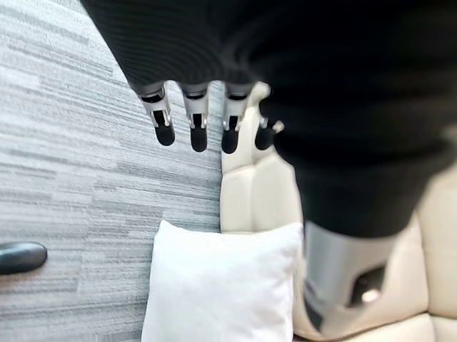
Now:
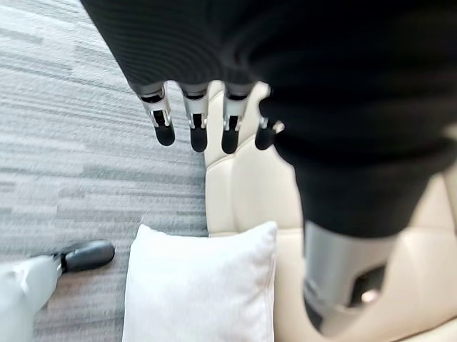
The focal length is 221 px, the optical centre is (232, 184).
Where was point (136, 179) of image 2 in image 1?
[161, 177]
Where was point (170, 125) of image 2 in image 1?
on the gripper
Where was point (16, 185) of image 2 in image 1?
[57, 174]
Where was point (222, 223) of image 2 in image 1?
[240, 223]
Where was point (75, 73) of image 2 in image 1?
[115, 75]
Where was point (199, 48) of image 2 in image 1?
on the gripper
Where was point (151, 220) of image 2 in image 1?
[171, 216]
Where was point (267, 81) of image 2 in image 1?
on the gripper
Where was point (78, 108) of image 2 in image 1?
[116, 108]
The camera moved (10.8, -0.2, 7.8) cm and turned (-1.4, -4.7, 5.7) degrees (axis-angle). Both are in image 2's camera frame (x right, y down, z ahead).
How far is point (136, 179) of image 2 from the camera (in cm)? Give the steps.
In image 1: (161, 177)
Lens distortion: small
Corrected for the turn = (161, 177) rotated by (1.4, 4.7, -5.7) degrees = (180, 178)
Shift in x = 180 - 136 = 44 px
Pixels from centre = 180 - 232 = -52 px
Depth = (focal length * move right - pixels from centre * move ahead) / shift = (221 * 10.8 - (-52) * 7.8) / 44 = (2386.8 - (-405.6)) / 44 = 2792.4 / 44 = 63.5 cm
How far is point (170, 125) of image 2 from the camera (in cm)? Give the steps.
In image 1: it moves with the camera, so can't triangulate
Depth: about 16.1 cm
